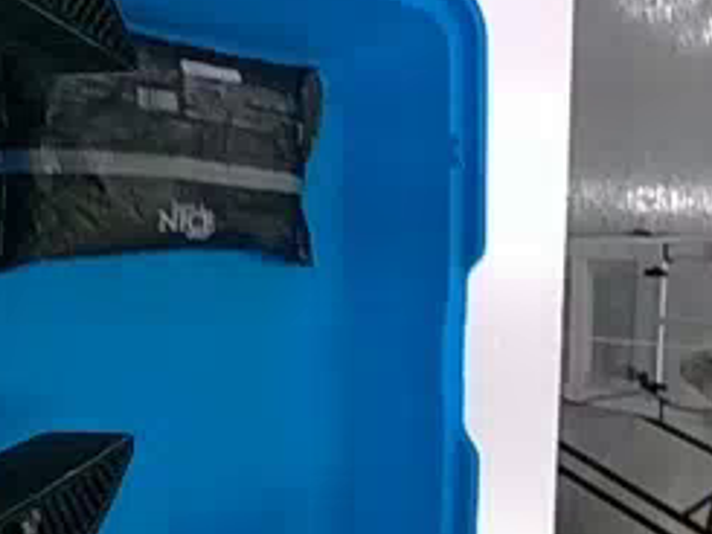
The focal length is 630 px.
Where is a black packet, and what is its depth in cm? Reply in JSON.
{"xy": [146, 161], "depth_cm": 22.8}
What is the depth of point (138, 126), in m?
0.226
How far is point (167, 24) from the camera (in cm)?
25.4
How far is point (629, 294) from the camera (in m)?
2.096
